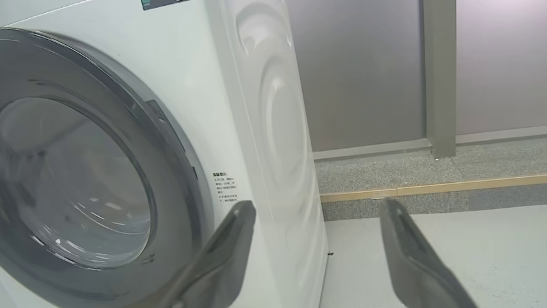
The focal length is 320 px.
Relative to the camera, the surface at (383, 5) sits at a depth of 116.0 centimeters.
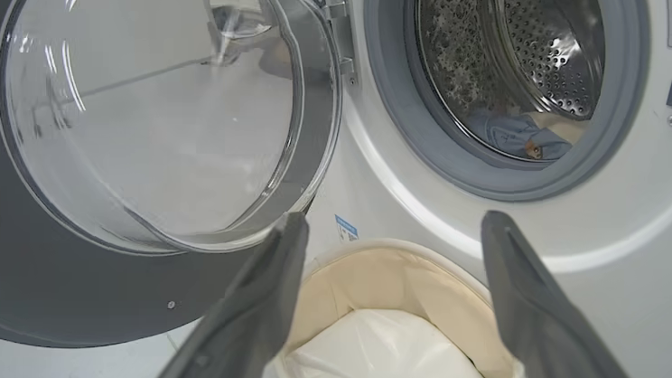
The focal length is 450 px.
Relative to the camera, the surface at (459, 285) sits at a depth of 55.8 centimeters.
